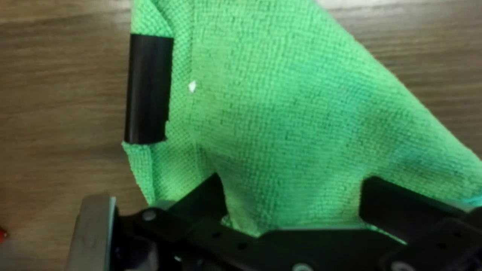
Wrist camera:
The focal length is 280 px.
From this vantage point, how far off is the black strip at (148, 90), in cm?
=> 12.5 centimeters
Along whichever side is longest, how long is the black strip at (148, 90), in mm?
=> 49 millimeters
